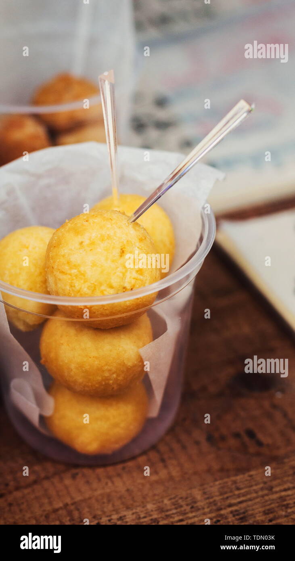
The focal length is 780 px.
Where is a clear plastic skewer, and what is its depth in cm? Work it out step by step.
Position in the image: (110, 127)
Endpoints: (106, 72), (116, 205)
Size in the image = √((116 − 106)² + (205 − 72)²) = 133 px
Physical size ≈ 4.9 cm
Distance = focal length × physical size ÷ size in the image = 780 × 4.9 ÷ 133 = 28.7 cm
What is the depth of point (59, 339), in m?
0.299
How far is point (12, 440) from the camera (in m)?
0.345
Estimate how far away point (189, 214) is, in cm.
33.2
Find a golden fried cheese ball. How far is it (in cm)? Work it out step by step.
Position in the image: (101, 265)
Endpoints: (76, 216), (129, 322)
Size in the image = √((129 − 76)² + (322 − 216)²) = 119 px
Physical size ≈ 4.3 cm
Distance = focal length × physical size ÷ size in the image = 780 × 4.3 ÷ 119 = 28.2 cm
